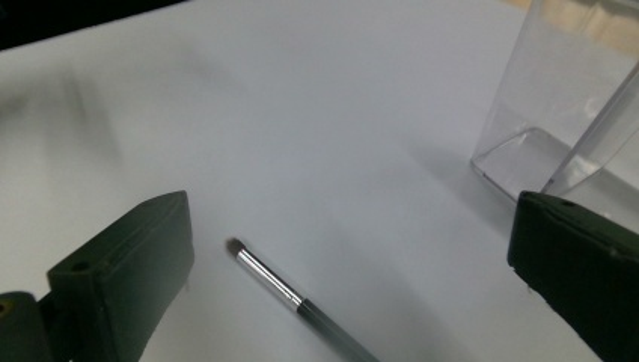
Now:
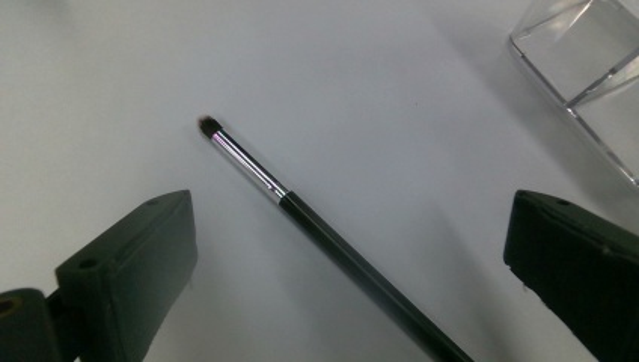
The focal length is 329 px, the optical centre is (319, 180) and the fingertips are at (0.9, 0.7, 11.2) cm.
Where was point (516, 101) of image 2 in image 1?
[486, 210]
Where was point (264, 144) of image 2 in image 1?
[281, 258]
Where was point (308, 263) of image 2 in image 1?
out of view
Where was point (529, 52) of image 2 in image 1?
[488, 171]
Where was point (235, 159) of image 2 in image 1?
[257, 273]
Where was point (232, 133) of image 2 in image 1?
[255, 251]
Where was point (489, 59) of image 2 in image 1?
[458, 178]
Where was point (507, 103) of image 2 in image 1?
[479, 212]
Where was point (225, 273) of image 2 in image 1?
out of view
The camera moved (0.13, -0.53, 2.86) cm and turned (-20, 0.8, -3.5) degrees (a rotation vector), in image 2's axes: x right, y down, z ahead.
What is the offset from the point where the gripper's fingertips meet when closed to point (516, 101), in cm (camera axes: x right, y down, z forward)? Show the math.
Match in image 1: (486, 210)
Lens distortion: small
Without the rotation = (486, 210) rotated by (20, -0.8, 3.5) degrees = (486, 104)
Shift in x = 486 - 516 = -30 px
Pixels from centre = 486 - 319 = 167 px
Depth = (focal length · move right - pixels from centre · move ahead) / shift = (329 · 0.13 - 167 · 2.86) / (-30) = (42.77 - 477.62) / (-30) = -434.85 / (-30) = 14.5 cm
Right of the camera = (x - centre x) · depth / focal length = (516 - 319) · 14.5 / 329 = 8.7 cm
Down from the camera = (y - centre y) · depth / focal length = (101 - 180) · 14.5 / 329 = -3.5 cm
From the fingertips = (right, down, depth) - fingertips = (8.7, -3.5, 14.5) - (0.9, 0.7, 11.2) = (7.8, -4.2, 3.3) cm
Between the fingers? no
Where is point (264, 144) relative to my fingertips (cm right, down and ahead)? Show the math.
Match in image 1: (281, 258)
Lens distortion: small
Without the rotation = (281, 258) rotated by (20, -0.8, 3.5) degrees = (276, 139)
Shift in x = 276 - 264 = 12 px
Pixels from centre = 276 - 319 = -43 px
Depth = (focal length · move right - pixels from centre · move ahead) / shift = (329 · 0.13 - (-43) · 2.86) / 12 = (42.77 - (-122.98)) / 12 = 165.75 / 12 = 13.8 cm
Right of the camera = (x - centre x) · depth / focal length = (264 - 319) · 13.8 / 329 = -2.3 cm
Down from the camera = (y - centre y) · depth / focal length = (144 - 180) · 13.8 / 329 = -1.5 cm
From the fingertips = (right, down, depth) - fingertips = (-2.3, -1.5, 13.8) - (0.9, 0.7, 11.2) = (-3.2, -2.2, 2.6) cm
Between the fingers? no
